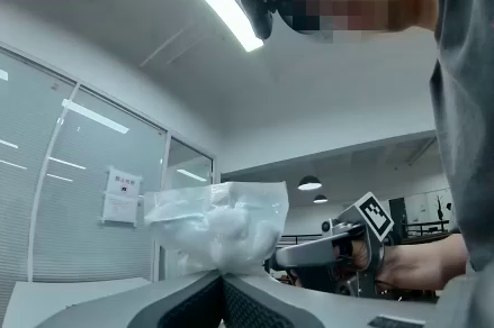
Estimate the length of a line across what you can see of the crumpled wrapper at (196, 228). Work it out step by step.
Real span ≈ 9.4 cm
Edges: (147, 228), (284, 228)
Span in pixels = 284 - 147 = 137 px
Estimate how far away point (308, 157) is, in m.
2.121
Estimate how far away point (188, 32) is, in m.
1.676
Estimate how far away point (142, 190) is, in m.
1.572
